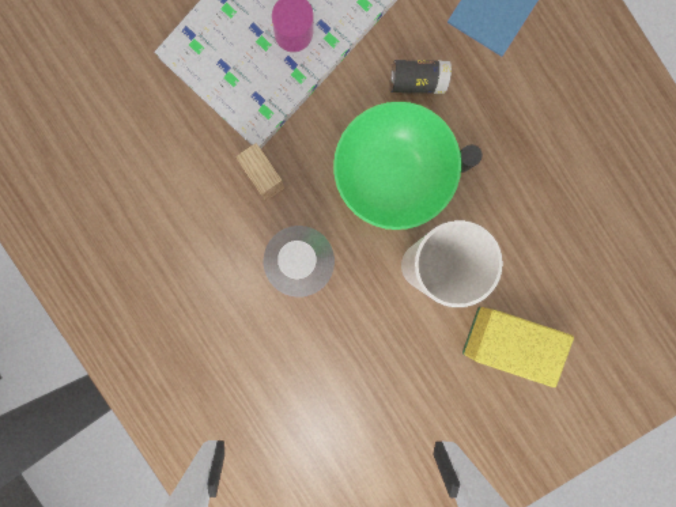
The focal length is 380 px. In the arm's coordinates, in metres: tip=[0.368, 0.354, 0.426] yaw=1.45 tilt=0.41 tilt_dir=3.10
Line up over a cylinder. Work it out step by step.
Cylinder: at (293, 22)
Where the gripper would land: (314, 312)
Offset right in the picture: about -0.026 m
Offset up in the picture: about 0.320 m
Picture right, in the arm's axes = (cos(yaw), sin(yaw)) = (cos(1.45), sin(1.45)) = (0.121, 0.993)
Picture up, in the arm's axes = (-sin(yaw), cos(yaw)) = (-0.993, 0.121)
Move = offset right * picture right + offset up * picture up = -0.026 * (0.121, 0.993) + 0.320 * (-0.993, 0.121) = (-0.321, 0.013) m
New position = tip + move = (0.368, 0.354) + (-0.321, 0.013) = (0.047, 0.367) m
Length of the move = sqrt((-0.321)^2 + 0.013^2) = 0.321 m
Lined up before the move (within 0.02 m)? 0.321 >= 0.02, so no
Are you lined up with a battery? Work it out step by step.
Battery: at (420, 76)
Where the gripper would land: (314, 312)
Offset right in the picture: about 0.116 m
Offset up in the picture: about 0.266 m
Picture right, in the arm's axes = (cos(yaw), sin(yaw)) = (cos(1.45), sin(1.45)) = (0.121, 0.993)
Picture up, in the arm's axes = (-sin(yaw), cos(yaw)) = (-0.993, 0.121)
Move = offset right * picture right + offset up * picture up = 0.116 * (0.121, 0.993) + 0.266 * (-0.993, 0.121) = (-0.250, 0.147) m
New position = tip + move = (0.368, 0.354) + (-0.250, 0.147) = (0.118, 0.501) m
Length of the move = sqrt((-0.250)^2 + 0.147^2) = 0.290 m
Lined up (within 0.02 m)? 0.290 >= 0.02, so no
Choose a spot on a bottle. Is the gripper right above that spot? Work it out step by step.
Bottle: at (298, 261)
Where the gripper would land: (314, 312)
Offset right in the picture: about -0.015 m
Offset up in the picture: about 0.058 m
Picture right, in the arm's axes = (cos(yaw), sin(yaw)) = (cos(1.45), sin(1.45)) = (0.121, 0.993)
Picture up, in the arm's axes = (-sin(yaw), cos(yaw)) = (-0.993, 0.121)
Move = offset right * picture right + offset up * picture up = -0.015 * (0.121, 0.993) + 0.058 * (-0.993, 0.121) = (-0.059, -0.008) m
New position = tip + move = (0.368, 0.354) + (-0.059, -0.008) = (0.309, 0.346) m
Length of the move = sqrt((-0.059)^2 + (-0.008)^2) = 0.060 m
Lined up (within 0.02 m)? 0.060 >= 0.02, so no
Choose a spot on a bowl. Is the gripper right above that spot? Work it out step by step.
Bowl: at (397, 165)
Where the gripper would land: (314, 312)
Offset right in the picture: about 0.097 m
Offset up in the picture: about 0.176 m
Picture right, in the arm's axes = (cos(yaw), sin(yaw)) = (cos(1.45), sin(1.45)) = (0.121, 0.993)
Picture up, in the arm's axes = (-sin(yaw), cos(yaw)) = (-0.993, 0.121)
Move = offset right * picture right + offset up * picture up = 0.097 * (0.121, 0.993) + 0.176 * (-0.993, 0.121) = (-0.163, 0.118) m
New position = tip + move = (0.368, 0.354) + (-0.163, 0.118) = (0.205, 0.472) m
Length of the move = sqrt((-0.163)^2 + 0.118^2) = 0.201 m
Lined up (within 0.02 m)? 0.201 >= 0.02, so no
